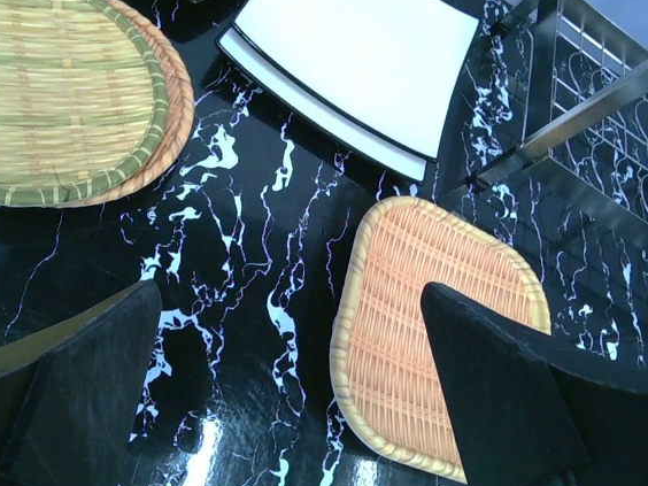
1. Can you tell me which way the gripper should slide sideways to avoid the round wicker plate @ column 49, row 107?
right
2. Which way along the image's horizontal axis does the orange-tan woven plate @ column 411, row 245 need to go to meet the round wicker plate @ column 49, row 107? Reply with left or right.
left
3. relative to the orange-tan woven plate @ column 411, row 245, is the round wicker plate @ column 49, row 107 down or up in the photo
up
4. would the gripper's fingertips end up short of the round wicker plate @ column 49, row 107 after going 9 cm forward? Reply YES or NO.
YES
